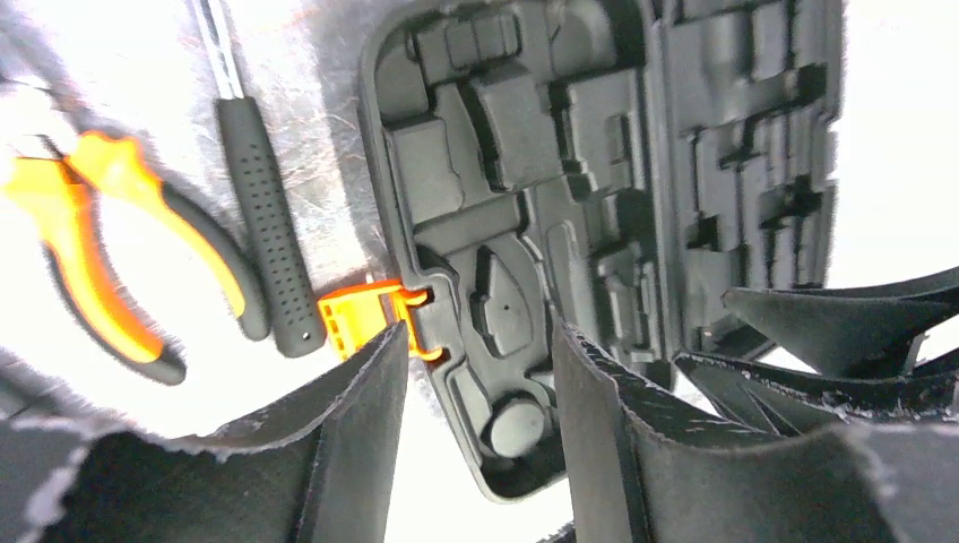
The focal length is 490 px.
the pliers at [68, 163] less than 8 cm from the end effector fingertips no
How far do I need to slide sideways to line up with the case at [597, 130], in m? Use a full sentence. The left/right displacement of the case at [597, 130] relative to the tool tip is 0.056 m right.
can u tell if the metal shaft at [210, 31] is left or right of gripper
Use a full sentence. Aligning the TCP with the metal shaft at [210, 31] requires a shift to the left.
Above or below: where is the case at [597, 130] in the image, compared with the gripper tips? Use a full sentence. The case at [597, 130] appears above the gripper tips in the image.
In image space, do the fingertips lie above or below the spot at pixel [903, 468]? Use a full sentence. In the camera image, the fingertips are above the spot at pixel [903, 468].
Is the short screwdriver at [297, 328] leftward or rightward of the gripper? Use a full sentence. The short screwdriver at [297, 328] is positioned to the gripper's left.
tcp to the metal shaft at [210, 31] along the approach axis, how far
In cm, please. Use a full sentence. The fingertips would come level with the metal shaft at [210, 31] after a forward move of 10.2 cm.
